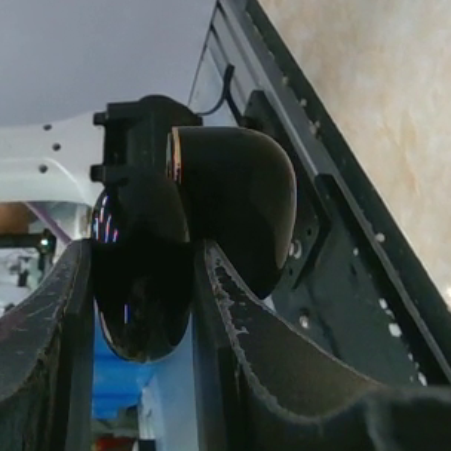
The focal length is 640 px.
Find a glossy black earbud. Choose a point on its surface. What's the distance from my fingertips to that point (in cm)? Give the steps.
Where the fingertips would meet: pixel (149, 253), depth ≈ 14.9 cm
Glossy black earbud: pixel (141, 252), depth ≈ 13.0 cm
Ahead = object depth - fingertip depth = 13.0 - 14.9 = -1.9 cm
Right of the fingertips ≈ -0.1 cm
Down from the fingertips ≈ -0.3 cm
Distance = √(ahead² + right² + down²) = √((-1.9)² + (-0.1)² + (-0.3)²) = 1.9 cm
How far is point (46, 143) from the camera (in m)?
0.497
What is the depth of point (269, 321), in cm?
9.6
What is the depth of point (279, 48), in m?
0.591
